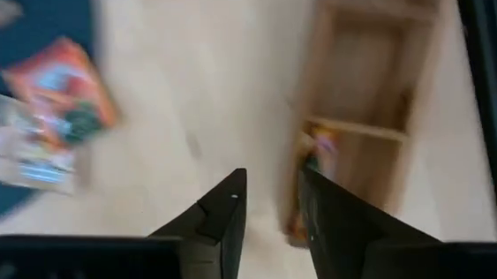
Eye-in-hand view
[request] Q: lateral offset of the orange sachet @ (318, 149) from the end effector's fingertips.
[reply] right 0.039 metres
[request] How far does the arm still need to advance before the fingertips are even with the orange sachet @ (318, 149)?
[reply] approx. 0.079 metres
